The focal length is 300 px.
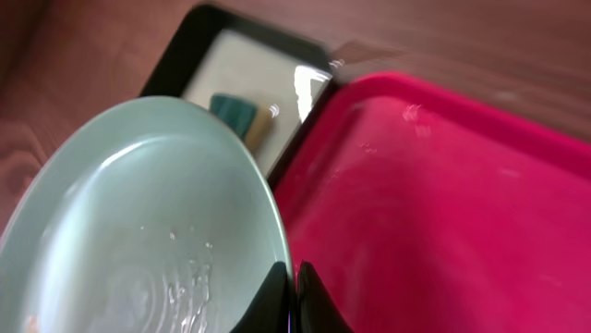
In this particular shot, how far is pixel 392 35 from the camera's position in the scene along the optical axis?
0.846 feet

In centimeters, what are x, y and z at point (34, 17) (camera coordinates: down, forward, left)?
(-26.2, 52.7, 45.7)

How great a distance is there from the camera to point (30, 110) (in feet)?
1.528

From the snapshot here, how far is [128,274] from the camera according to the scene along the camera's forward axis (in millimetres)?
131

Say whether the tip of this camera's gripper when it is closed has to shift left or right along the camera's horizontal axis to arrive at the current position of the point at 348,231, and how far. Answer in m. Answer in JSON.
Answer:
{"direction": "right", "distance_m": 0.044}

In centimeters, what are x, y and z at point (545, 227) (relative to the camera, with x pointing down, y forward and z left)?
(3.9, 18.8, -16.0)

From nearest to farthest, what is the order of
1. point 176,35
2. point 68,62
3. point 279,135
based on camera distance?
point 279,135 → point 176,35 → point 68,62

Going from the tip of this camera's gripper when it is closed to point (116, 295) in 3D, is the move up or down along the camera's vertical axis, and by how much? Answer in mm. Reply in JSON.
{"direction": "down", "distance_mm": 23}

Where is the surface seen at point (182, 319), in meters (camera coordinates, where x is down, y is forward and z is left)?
(0.061, 0.118, 0.044)

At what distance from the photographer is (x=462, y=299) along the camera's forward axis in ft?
0.648

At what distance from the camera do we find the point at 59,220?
0.142m

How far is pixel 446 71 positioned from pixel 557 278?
0.516ft

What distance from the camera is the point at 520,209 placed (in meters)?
0.195

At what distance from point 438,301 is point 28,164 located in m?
0.551

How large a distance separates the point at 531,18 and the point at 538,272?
0.179m

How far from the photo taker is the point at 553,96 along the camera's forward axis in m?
0.203

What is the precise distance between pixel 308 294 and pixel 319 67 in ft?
0.777

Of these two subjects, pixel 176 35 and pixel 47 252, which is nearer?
pixel 47 252

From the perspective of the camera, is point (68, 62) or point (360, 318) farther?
point (68, 62)

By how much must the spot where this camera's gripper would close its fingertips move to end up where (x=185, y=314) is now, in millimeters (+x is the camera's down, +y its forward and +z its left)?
(24, 24, 43)

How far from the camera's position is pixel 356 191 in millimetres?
240

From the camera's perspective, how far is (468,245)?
0.663ft

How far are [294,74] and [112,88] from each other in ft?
0.877

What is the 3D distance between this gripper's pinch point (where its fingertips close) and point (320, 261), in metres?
0.152

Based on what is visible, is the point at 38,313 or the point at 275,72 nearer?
the point at 38,313

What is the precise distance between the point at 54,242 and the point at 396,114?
0.233 meters

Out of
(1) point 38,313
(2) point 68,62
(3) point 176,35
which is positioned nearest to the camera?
(1) point 38,313
